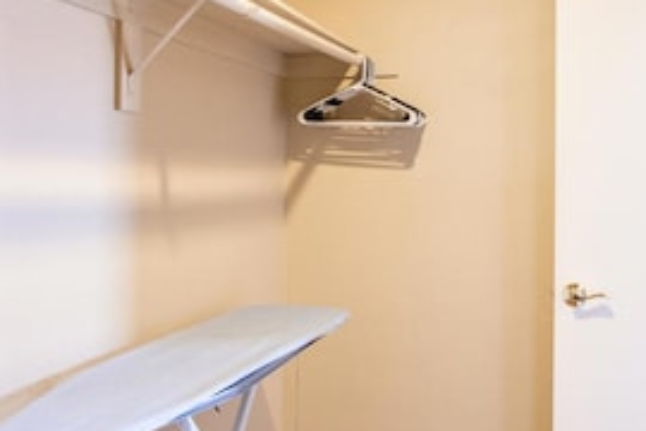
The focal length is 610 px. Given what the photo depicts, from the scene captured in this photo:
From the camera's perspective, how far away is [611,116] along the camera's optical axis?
6.49 feet

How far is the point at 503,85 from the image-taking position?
2214 millimetres

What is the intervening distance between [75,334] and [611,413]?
1.67m

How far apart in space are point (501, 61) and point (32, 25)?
159 cm

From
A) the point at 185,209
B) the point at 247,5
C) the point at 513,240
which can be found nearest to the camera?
the point at 247,5

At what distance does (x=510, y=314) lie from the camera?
2253 millimetres

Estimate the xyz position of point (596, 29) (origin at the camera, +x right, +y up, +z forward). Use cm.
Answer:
(94, 64, 197)

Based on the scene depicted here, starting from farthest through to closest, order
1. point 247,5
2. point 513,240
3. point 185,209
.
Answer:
point 513,240
point 185,209
point 247,5

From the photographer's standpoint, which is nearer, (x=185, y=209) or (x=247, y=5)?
(x=247, y=5)

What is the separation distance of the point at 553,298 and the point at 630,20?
38.9 inches

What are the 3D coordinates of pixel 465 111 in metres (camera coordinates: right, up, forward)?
(0.55, 0.40, 2.26)

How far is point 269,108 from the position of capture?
2313 mm

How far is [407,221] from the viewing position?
7.73 ft

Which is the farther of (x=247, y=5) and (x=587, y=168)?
(x=587, y=168)

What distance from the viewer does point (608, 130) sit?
1.99 meters

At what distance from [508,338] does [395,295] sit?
44 centimetres

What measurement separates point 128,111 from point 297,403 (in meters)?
1.48

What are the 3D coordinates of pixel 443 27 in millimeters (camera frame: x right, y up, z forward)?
(471, 729, 2264)

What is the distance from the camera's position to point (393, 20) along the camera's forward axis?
7.62 feet

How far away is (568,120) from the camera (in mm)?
2023

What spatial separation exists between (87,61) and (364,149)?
121 cm

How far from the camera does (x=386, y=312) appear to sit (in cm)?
240
